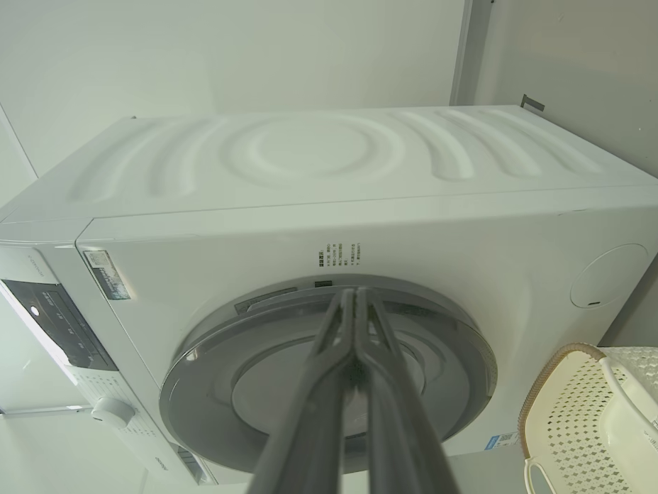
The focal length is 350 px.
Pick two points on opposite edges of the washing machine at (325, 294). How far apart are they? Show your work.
Actual size ~ 76.2 cm
Edge pixels: (14, 306), (635, 284)
Size in pixels = sqrt((635 - 14)**2 + (306 - 284)**2) = 621 px
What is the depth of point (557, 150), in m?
0.540
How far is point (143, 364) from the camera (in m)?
0.438
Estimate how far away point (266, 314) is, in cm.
36.6
